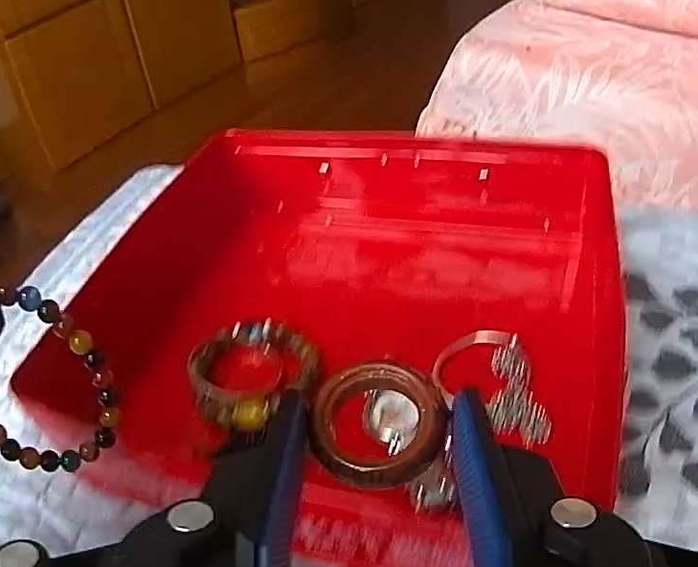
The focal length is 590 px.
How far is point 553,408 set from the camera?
0.862ft

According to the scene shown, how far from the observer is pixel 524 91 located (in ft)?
2.288

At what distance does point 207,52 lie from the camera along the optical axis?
1.743m

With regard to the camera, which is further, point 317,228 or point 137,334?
point 317,228

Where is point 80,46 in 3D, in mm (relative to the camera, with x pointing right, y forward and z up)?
(-742, 1398, 635)

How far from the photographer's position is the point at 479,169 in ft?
1.108

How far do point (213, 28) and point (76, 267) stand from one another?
5.128 feet

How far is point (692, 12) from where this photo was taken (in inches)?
26.08

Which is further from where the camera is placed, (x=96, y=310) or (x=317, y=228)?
(x=317, y=228)

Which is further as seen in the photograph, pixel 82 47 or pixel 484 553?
pixel 82 47

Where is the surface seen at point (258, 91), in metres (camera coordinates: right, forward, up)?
(-0.292, 1.780, 0.603)

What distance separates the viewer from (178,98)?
1.728 meters

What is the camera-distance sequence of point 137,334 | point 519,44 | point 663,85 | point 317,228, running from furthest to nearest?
point 519,44 > point 663,85 > point 317,228 > point 137,334

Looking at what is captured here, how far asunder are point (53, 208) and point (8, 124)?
1.070 ft

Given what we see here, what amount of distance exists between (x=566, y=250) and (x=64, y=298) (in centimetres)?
33.4

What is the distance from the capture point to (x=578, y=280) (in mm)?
323

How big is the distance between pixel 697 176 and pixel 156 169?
58.9 centimetres

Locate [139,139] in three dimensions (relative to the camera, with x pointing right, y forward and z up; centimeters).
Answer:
(-62.2, 162.4, 41.7)

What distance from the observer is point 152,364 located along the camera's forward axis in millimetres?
322

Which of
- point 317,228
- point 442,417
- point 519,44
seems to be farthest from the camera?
point 519,44

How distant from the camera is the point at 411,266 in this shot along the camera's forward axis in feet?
1.157

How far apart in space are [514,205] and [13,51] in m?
1.439

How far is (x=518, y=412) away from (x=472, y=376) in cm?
3.2
